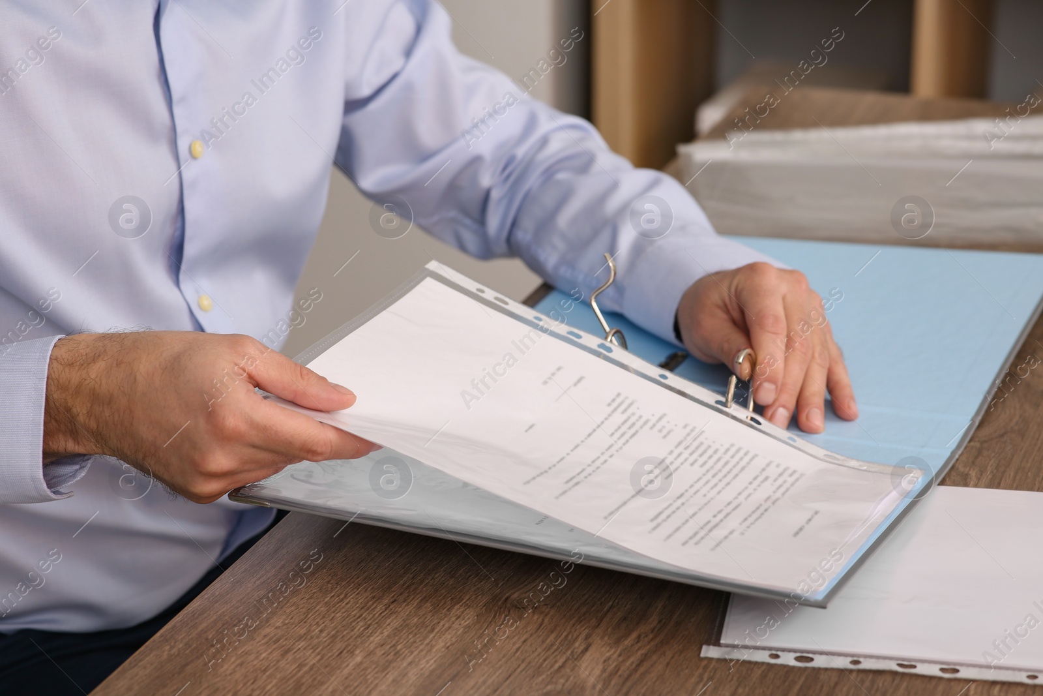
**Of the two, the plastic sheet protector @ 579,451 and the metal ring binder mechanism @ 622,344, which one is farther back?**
the metal ring binder mechanism

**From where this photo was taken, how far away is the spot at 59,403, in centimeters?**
approx. 63.2 cm

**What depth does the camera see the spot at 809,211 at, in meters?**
approx. 0.995 m

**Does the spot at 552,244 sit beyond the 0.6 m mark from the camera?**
yes

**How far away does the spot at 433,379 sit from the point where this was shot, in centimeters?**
approx. 62.7 cm

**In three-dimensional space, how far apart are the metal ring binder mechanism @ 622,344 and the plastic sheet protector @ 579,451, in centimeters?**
approx. 15.0 cm

